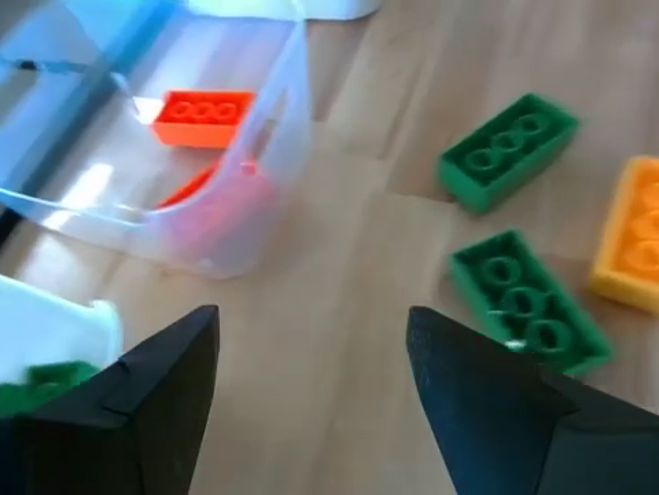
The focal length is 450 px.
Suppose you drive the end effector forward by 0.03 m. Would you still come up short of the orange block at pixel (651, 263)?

Yes

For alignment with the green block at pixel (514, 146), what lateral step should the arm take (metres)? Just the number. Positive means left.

-0.109

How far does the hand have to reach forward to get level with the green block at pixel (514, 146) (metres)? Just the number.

0.134

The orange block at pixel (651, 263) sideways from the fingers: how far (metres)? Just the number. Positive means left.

-0.140

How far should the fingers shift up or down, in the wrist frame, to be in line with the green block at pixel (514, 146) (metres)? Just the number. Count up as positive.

0.029

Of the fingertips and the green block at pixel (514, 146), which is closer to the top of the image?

The green block at pixel (514, 146)

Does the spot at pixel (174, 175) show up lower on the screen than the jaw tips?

No

